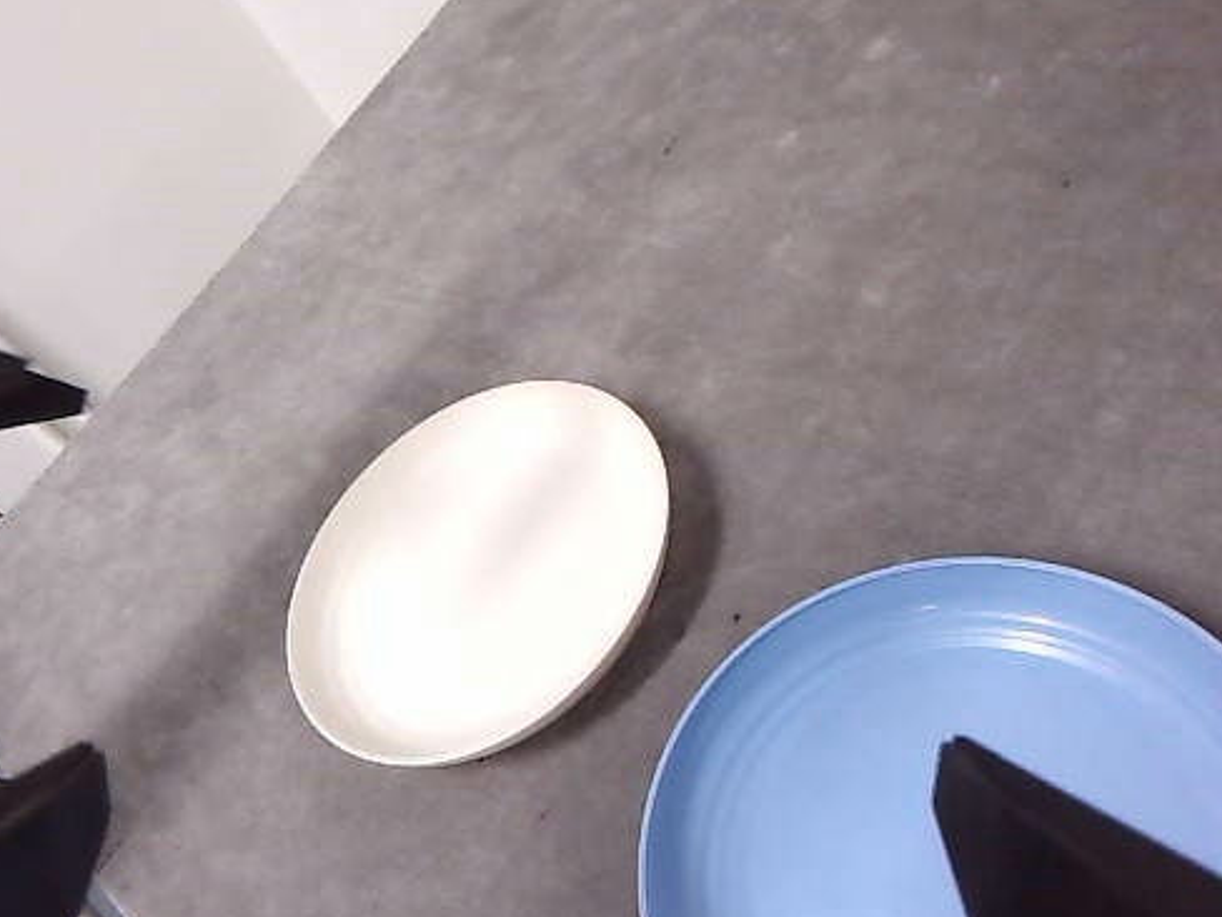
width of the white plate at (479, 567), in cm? Close to 20cm.
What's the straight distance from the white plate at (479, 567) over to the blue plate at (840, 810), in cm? 21cm or so.
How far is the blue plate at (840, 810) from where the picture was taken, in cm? About 37cm from the camera.
